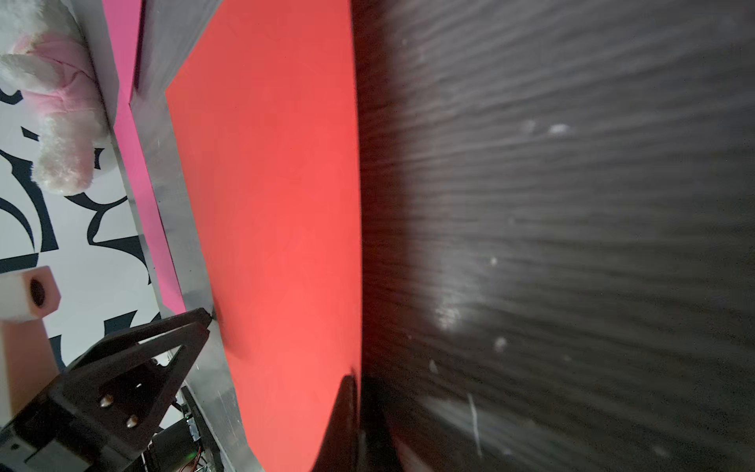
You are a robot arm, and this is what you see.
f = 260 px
In which horizontal direction in the image should the gripper be moved to line up with the pink paper seen at column 122, row 23?
A: right
B: left
Answer: B
Does moving the gripper forward 19 inches result in the fingertips passing the pink paper seen at column 122, row 23?
A: Yes
B: No
Answer: A
which vertical way in the frame should the gripper move to stay clear of the pink paper seen at column 122, row 23?
A: up
B: down
Answer: B
